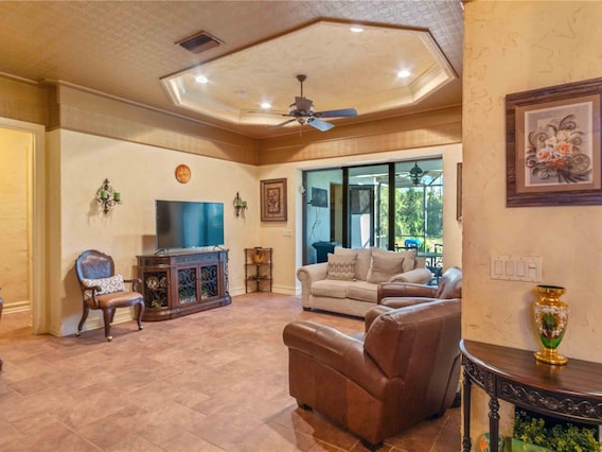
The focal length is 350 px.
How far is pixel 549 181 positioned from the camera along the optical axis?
1.55 metres

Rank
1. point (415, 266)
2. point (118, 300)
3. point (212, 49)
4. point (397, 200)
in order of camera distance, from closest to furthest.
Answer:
point (212, 49) < point (118, 300) < point (415, 266) < point (397, 200)

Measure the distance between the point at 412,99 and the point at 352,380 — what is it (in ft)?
13.9

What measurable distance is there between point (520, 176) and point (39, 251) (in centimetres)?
515

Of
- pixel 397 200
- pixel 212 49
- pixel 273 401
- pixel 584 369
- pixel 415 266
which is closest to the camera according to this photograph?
pixel 584 369

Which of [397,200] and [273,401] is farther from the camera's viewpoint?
[397,200]

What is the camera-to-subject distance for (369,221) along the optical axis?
6.35 metres

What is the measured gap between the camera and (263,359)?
11.7 feet

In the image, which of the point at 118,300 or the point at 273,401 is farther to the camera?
the point at 118,300

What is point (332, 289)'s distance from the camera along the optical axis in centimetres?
517

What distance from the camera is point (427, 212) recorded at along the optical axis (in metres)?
5.74

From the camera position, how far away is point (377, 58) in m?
4.04

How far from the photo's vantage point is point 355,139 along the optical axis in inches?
240

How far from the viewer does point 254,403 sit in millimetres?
2690

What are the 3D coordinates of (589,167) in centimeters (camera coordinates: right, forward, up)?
(121, 146, 25)

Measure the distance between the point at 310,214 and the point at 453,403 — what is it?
15.6ft

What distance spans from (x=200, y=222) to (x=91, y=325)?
2019mm

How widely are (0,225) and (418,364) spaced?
6.26 meters

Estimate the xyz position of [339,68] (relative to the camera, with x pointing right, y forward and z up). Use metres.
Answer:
(0.47, 4.28, 1.91)

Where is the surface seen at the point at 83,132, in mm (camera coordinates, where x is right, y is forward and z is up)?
(-2765, 4552, 1191)

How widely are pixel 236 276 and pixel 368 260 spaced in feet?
8.68

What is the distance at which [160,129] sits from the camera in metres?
5.46
